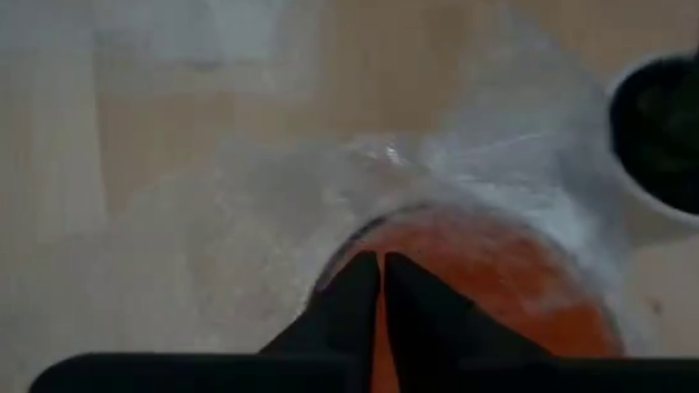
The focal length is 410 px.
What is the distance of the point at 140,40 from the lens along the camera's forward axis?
0.274 metres

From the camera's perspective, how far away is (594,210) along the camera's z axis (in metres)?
0.228

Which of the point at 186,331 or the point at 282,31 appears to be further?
the point at 282,31

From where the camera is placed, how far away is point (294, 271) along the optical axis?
22.6 cm

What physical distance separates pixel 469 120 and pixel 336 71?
0.088 metres

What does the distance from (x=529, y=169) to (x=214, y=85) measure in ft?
0.652

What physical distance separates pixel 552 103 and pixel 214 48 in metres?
0.216

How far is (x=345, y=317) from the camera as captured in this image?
6.7 centimetres

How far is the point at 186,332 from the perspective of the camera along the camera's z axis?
21.8 cm

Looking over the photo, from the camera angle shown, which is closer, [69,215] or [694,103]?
[694,103]

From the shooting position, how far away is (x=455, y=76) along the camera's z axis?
0.257m

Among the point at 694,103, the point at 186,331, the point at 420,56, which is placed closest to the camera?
the point at 694,103

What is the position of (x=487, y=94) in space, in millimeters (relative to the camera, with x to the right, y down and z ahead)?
(84, -62, 252)

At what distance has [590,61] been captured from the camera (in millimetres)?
256

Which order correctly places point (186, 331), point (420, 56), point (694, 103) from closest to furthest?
point (694, 103)
point (186, 331)
point (420, 56)

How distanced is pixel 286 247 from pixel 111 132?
0.137m

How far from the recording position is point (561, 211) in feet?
0.751

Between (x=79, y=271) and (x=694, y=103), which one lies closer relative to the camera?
(x=694, y=103)

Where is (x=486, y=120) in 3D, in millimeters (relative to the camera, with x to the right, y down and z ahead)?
(81, -45, 247)

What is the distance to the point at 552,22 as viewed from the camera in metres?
0.265

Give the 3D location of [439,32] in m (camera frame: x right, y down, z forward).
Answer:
(0.057, -0.106, 0.266)

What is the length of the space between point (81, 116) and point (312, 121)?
0.150m

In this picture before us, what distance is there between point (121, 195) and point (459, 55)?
0.225 metres
